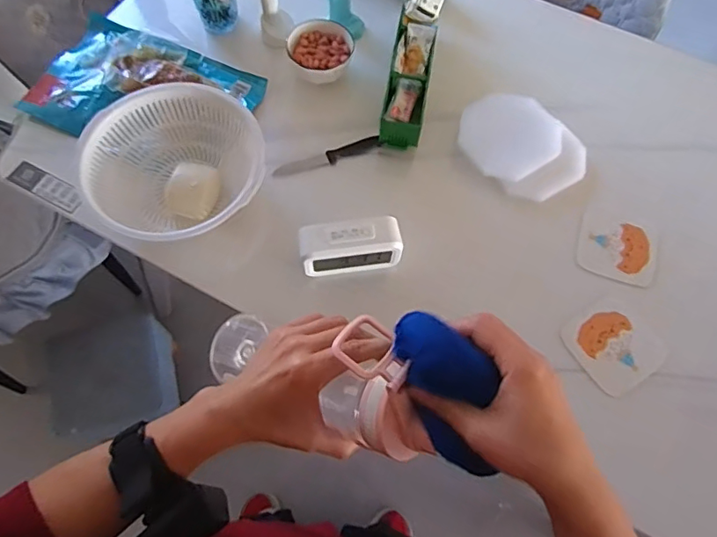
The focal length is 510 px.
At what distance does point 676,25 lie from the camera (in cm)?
214.2

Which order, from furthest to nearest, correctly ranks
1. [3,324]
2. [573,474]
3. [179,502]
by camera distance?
[3,324], [179,502], [573,474]

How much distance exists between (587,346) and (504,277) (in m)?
0.14

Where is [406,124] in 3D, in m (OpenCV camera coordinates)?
(0.072, -0.219, 0.765)

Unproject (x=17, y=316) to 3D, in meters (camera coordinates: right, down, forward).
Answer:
(-0.705, 0.099, 1.047)

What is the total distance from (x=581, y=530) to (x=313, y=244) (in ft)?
1.46

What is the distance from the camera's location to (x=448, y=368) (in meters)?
0.34

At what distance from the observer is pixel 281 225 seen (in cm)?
81.9

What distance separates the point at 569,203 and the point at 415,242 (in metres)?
0.24

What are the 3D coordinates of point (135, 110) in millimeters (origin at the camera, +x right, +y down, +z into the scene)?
(-325, -231, 729)

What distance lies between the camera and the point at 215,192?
72.5 cm

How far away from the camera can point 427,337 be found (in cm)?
34.1

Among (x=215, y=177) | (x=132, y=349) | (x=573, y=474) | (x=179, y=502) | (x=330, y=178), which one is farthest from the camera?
(x=132, y=349)

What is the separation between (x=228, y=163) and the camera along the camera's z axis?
0.76 metres

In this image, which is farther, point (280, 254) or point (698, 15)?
point (698, 15)

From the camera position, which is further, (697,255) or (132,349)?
(132,349)

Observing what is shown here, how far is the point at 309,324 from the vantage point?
40.5cm

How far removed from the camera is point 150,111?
2.429 feet

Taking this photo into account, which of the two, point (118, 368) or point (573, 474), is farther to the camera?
point (118, 368)

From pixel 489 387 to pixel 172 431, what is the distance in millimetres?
229

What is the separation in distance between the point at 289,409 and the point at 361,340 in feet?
0.23

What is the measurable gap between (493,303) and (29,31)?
38.92 inches

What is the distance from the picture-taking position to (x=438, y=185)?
32.55 inches
